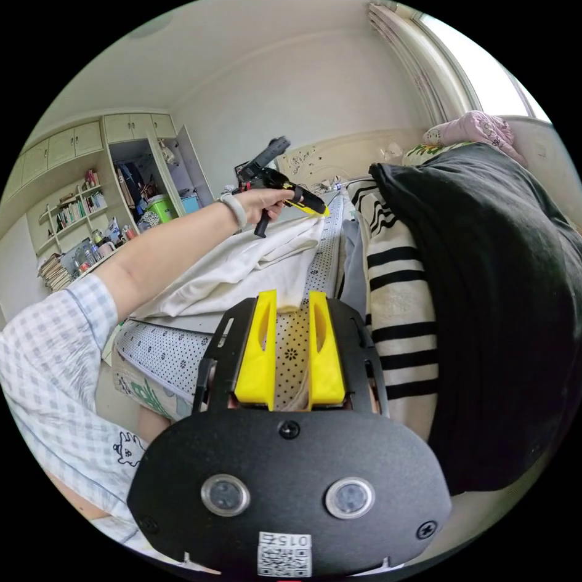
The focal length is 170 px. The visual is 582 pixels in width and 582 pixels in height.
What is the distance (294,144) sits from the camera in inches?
70.37

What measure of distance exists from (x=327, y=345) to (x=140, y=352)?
0.284m

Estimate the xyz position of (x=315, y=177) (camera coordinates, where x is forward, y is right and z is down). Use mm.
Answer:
(1950, 302, -1444)

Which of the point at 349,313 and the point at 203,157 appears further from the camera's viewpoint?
the point at 203,157

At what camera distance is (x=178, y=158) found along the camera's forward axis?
2069mm

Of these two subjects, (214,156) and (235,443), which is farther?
(214,156)

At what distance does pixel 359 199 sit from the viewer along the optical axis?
217 millimetres

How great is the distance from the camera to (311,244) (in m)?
0.314

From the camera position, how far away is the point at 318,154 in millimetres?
1797

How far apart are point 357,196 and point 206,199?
2992 mm

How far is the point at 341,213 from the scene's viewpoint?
488 millimetres

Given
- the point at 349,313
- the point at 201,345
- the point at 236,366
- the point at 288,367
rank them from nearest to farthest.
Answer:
the point at 236,366 < the point at 349,313 < the point at 288,367 < the point at 201,345

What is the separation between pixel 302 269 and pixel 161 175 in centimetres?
289.9

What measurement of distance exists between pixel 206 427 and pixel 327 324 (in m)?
0.072

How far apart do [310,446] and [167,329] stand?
0.272m

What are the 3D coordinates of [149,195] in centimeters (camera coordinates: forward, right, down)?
(185.8, -208.7, -143.1)

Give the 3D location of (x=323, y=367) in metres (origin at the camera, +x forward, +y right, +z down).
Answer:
(0.068, 0.014, 0.032)

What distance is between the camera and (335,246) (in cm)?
29.0

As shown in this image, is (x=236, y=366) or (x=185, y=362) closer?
(x=236, y=366)

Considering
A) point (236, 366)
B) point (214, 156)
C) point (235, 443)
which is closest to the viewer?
point (235, 443)

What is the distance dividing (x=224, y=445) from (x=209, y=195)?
310.8cm

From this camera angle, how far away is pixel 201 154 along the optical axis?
201.8cm

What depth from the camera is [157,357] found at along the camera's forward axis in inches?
7.27
